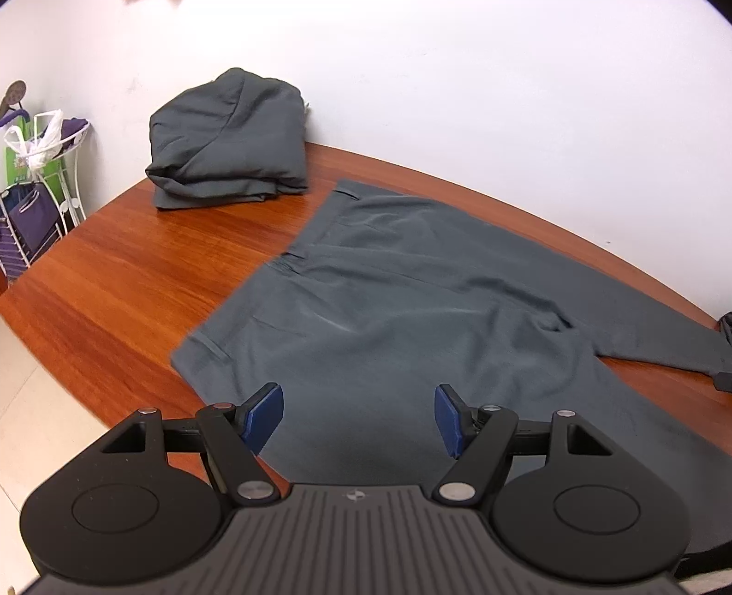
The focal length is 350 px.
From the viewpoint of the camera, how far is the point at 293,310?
0.376 m

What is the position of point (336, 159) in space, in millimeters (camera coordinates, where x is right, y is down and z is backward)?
(-63, -297, -700)

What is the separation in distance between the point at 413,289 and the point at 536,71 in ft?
1.667

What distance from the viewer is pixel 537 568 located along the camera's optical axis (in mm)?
38

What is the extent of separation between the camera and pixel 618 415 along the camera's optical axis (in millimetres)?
354

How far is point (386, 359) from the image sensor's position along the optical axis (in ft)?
1.177

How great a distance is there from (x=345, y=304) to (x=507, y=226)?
0.408m

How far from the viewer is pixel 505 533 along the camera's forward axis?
0.047m

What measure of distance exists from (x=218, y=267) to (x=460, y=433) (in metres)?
0.404

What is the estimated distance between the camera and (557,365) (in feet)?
1.301

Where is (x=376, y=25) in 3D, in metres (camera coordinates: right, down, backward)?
(0.024, -0.546, -0.532)

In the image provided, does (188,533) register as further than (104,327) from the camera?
No

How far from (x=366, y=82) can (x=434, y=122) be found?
0.167 meters

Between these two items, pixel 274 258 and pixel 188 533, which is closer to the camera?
pixel 188 533

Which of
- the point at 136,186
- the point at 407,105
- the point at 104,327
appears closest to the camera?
the point at 104,327

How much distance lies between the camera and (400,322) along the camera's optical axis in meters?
0.393

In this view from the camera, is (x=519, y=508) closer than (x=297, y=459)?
Yes

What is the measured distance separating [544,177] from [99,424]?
0.839 meters

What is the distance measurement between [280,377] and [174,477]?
26.7 cm

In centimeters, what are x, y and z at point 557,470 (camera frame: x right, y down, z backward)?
(4.4, 3.8, -6.2)

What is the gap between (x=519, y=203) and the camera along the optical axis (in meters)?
0.694

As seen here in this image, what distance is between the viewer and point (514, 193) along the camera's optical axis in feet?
2.235

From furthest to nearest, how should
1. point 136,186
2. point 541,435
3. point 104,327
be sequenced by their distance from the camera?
point 136,186 > point 104,327 > point 541,435
